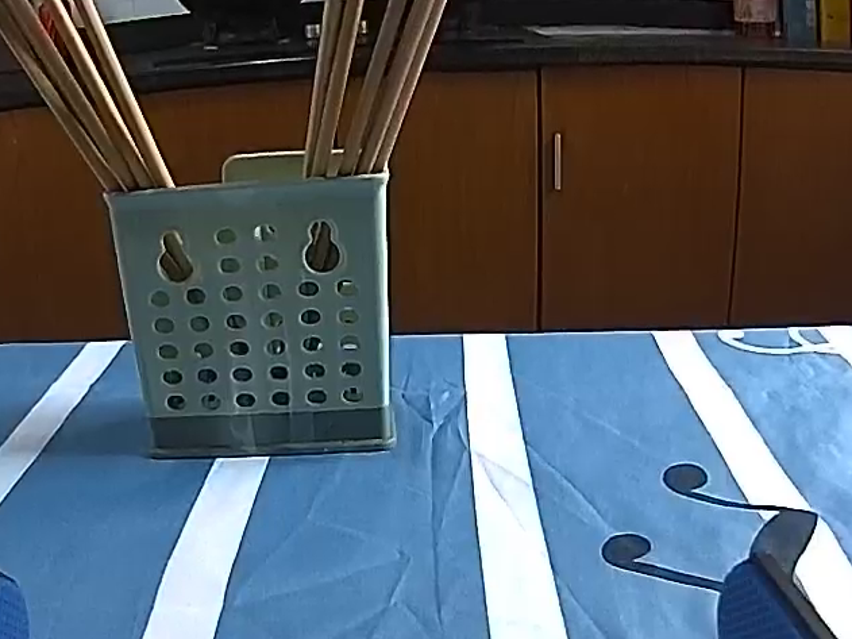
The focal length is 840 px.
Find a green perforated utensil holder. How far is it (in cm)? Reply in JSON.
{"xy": [259, 351], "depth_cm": 39.6}
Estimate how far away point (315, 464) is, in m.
0.407
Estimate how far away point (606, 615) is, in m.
0.290
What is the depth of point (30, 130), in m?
1.428
